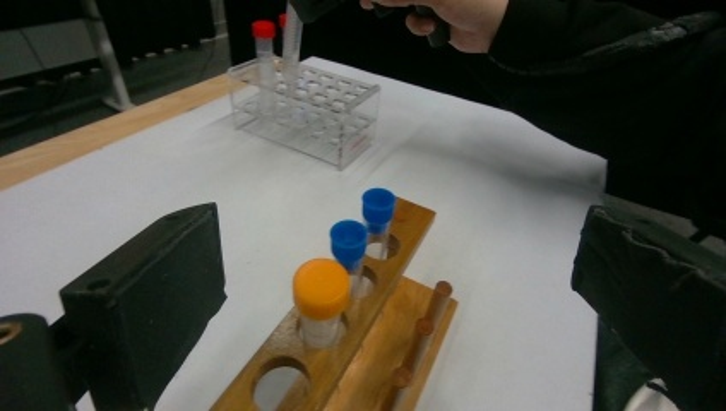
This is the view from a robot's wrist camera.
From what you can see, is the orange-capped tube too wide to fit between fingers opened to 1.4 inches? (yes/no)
no
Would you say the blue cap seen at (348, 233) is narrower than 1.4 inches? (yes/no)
yes
